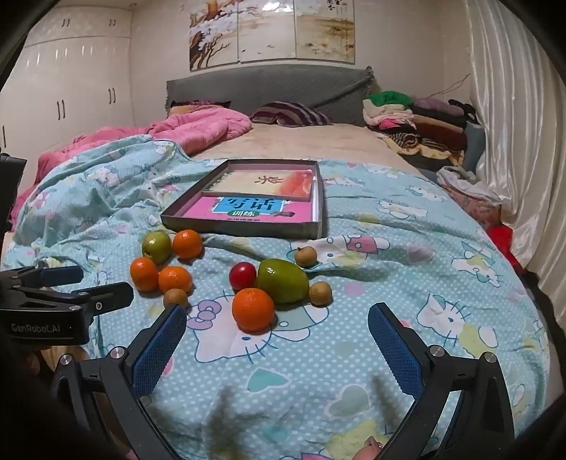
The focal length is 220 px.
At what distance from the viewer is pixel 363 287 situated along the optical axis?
0.211 m

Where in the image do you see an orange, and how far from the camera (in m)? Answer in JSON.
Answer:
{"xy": [253, 309], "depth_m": 0.177}

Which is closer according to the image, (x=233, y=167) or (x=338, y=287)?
(x=338, y=287)

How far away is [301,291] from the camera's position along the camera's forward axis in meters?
0.204

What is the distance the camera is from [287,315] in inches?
7.70

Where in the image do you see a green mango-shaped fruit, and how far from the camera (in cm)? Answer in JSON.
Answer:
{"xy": [282, 280], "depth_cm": 20.0}

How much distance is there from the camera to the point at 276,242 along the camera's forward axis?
0.256 m

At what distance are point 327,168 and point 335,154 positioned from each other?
224 millimetres

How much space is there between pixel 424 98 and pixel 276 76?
1.383 m

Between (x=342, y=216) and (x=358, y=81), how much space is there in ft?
6.674

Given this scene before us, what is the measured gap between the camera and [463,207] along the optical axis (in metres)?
0.970

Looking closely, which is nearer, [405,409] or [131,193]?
[405,409]

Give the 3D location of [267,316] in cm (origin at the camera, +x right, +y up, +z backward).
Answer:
(-1.0, -6.3, -17.9)

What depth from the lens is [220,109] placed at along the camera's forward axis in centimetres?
137.0

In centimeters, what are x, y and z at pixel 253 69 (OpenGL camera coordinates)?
(-25.7, 172.6, -166.6)

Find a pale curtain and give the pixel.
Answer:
[513,142]

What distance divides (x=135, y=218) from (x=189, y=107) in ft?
7.068

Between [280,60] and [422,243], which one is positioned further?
[280,60]

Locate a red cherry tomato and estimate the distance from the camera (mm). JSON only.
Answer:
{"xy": [242, 276], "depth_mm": 214}

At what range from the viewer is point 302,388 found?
0.427 ft

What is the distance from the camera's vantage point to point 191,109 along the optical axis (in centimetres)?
179.8
